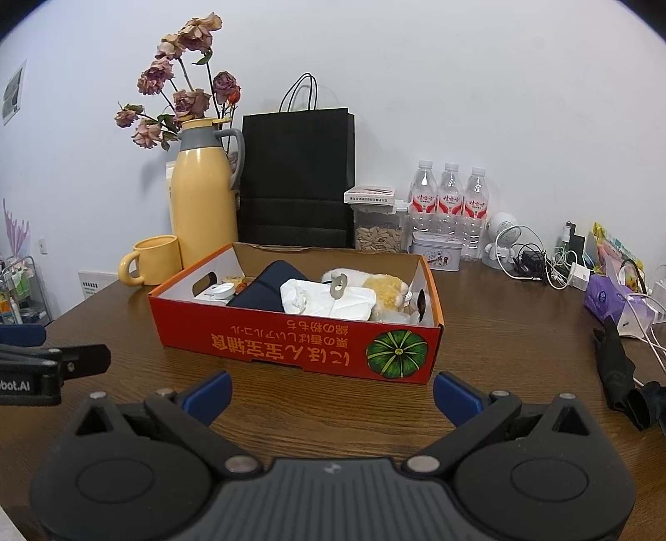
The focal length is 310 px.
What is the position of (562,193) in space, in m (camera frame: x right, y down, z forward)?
(0.579, -0.270, 0.591)

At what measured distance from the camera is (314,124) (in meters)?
0.566

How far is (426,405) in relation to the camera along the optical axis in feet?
0.897

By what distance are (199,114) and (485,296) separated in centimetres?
67.9

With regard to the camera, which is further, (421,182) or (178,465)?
(421,182)

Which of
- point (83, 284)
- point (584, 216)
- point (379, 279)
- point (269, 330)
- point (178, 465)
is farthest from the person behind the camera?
point (83, 284)

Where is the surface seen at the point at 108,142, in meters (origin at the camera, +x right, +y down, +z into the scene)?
(-0.794, -0.557, 0.768)

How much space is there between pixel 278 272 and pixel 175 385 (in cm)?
18.6

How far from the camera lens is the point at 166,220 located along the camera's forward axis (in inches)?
33.44

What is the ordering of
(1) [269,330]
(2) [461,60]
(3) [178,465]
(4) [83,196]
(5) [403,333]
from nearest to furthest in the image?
(3) [178,465] → (5) [403,333] → (1) [269,330] → (2) [461,60] → (4) [83,196]

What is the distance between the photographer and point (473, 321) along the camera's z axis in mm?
424

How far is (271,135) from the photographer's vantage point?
60.0 centimetres

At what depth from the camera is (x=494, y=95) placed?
538 mm

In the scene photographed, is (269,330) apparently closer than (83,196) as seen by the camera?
Yes

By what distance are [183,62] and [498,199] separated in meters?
0.951

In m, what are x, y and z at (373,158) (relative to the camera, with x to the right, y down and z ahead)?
(0.093, -0.333, 0.674)

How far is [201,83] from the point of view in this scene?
2.132 feet

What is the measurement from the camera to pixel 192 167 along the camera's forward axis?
510mm

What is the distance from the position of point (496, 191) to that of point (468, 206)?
4.13 inches

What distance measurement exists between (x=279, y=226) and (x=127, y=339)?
416mm

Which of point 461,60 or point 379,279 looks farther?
point 461,60

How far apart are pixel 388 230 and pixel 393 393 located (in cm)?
40.1

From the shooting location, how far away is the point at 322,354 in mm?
302
